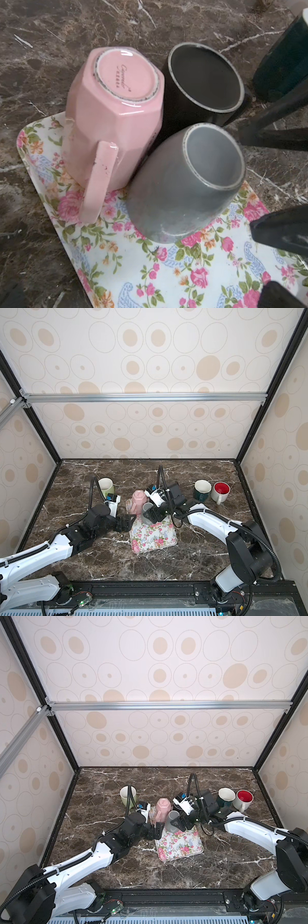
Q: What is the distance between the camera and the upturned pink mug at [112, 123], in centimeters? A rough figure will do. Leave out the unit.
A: 16
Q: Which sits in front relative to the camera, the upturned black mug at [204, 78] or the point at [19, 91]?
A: upturned black mug at [204, 78]
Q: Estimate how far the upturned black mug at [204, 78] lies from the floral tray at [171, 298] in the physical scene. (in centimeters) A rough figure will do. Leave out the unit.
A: 19
